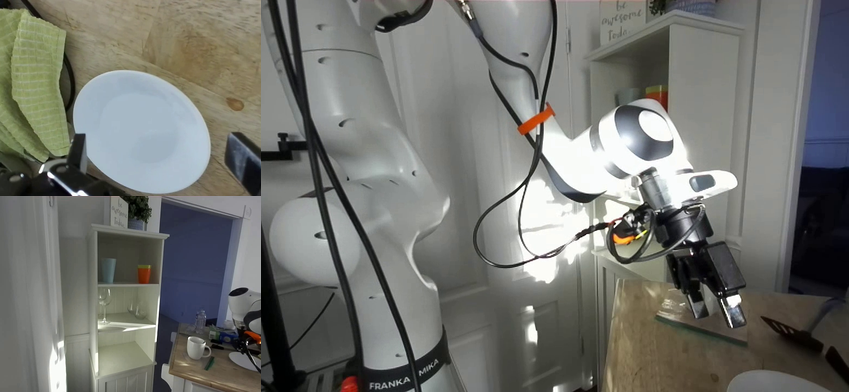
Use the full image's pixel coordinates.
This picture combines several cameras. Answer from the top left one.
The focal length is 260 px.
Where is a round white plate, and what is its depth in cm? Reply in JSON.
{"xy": [141, 124], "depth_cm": 31.6}
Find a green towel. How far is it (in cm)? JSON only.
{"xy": [38, 85], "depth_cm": 32.9}
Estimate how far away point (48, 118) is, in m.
0.348
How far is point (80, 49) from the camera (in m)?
0.316
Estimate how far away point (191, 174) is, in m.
0.303
